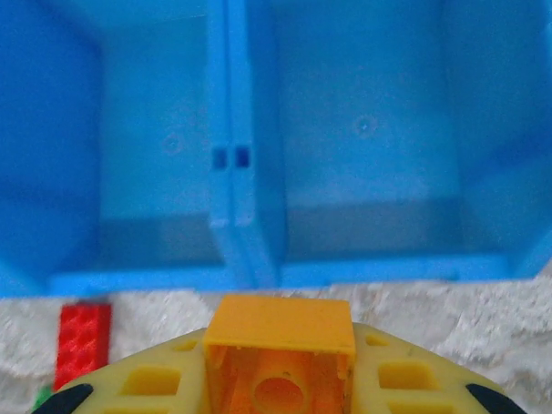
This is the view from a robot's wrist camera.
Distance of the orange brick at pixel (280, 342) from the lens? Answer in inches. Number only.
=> 2.8
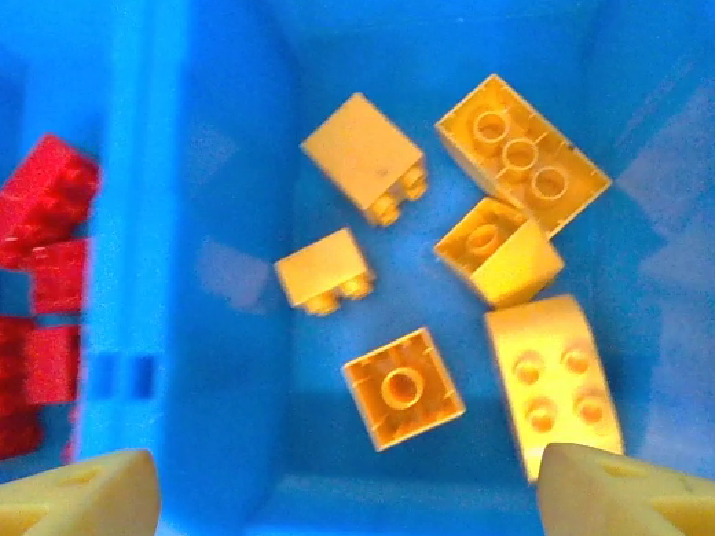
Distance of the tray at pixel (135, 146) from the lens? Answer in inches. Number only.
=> 5.5
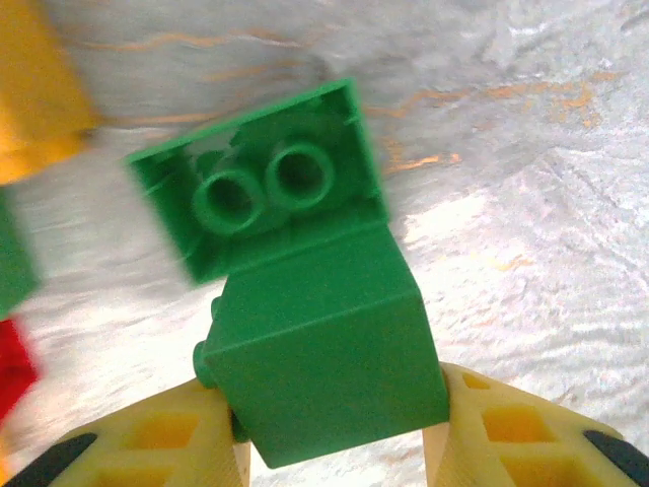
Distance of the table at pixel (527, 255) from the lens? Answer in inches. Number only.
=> 4.8
